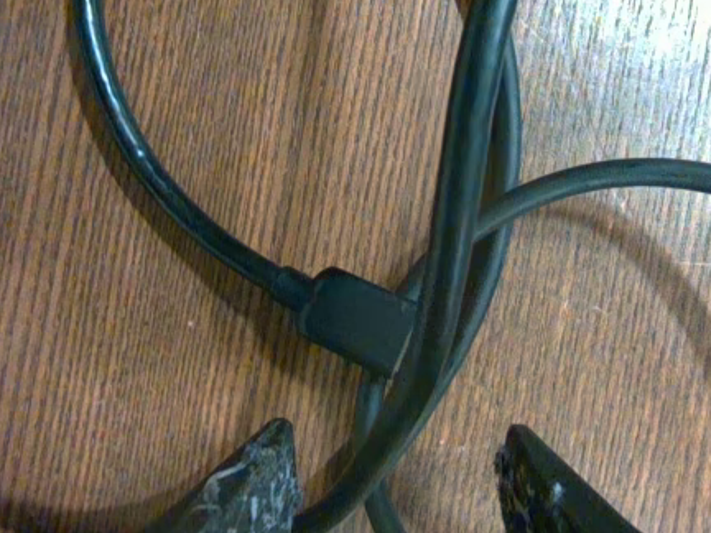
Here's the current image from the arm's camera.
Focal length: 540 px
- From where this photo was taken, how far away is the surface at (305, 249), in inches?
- approx. 4.6 inches
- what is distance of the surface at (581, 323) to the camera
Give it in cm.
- approx. 11.4 centimeters
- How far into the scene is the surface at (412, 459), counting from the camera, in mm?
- approx. 116 millimeters
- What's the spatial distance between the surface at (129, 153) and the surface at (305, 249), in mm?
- approx. 42 millimeters
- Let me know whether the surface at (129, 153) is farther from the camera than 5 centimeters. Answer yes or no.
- yes
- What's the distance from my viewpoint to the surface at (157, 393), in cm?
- approx. 12.0 centimeters
